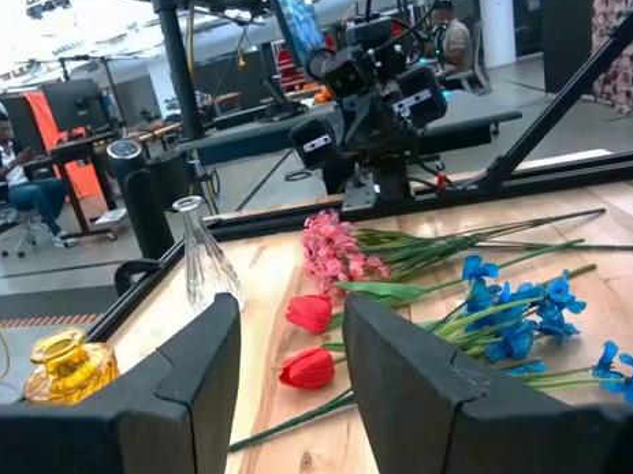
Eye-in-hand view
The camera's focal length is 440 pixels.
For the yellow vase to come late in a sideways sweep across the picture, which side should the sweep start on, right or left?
right
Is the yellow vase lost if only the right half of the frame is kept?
yes
